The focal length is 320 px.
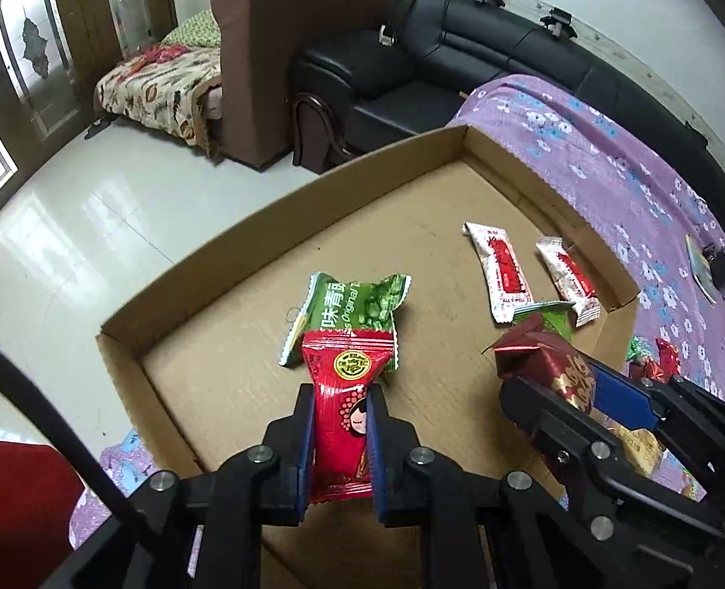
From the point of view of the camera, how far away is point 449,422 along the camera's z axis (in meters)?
0.15

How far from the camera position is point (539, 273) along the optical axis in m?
0.21

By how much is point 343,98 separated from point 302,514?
1.20 metres

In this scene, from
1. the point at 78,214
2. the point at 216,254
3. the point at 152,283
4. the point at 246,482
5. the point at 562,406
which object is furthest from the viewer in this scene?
the point at 78,214

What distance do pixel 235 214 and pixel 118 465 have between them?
1.21 m

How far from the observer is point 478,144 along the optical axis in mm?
237

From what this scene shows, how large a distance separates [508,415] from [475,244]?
12.5 centimetres

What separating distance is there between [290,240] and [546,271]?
0.19 m

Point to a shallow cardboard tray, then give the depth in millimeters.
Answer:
(230, 256), 155 millimeters

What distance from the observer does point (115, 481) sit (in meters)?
0.11

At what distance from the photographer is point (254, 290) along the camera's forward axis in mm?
171

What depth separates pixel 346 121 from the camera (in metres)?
1.04

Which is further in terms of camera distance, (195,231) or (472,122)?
(195,231)

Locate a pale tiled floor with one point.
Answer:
[54,231]

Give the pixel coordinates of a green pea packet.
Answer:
[357,304]

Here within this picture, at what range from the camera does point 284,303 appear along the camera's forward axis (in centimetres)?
17.0

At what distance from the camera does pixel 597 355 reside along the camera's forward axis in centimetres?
18.5

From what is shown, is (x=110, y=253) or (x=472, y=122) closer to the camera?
(x=472, y=122)

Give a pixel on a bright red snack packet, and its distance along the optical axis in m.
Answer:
(341, 398), 0.109 m

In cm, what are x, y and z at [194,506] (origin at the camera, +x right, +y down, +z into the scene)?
(-4.0, 5.1, 5.7)

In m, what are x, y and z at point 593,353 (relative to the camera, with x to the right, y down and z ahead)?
(0.175, 0.040, 0.192)

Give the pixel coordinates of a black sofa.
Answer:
(497, 59)
